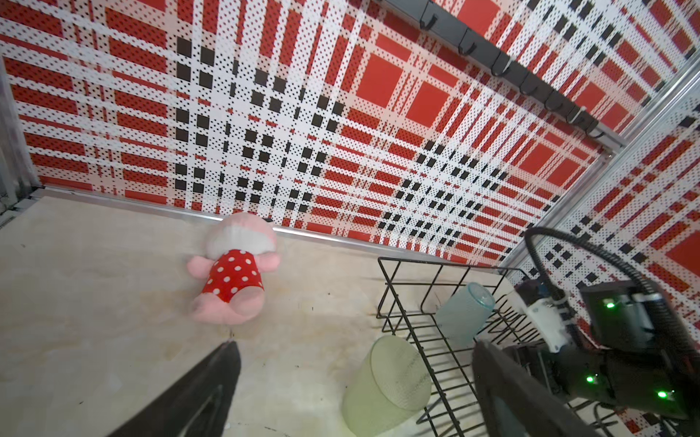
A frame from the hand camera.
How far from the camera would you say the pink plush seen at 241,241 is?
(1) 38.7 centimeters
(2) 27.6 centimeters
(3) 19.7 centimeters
1
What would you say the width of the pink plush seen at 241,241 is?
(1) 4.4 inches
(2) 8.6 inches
1
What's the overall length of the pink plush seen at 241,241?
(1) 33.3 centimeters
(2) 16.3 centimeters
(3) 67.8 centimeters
2
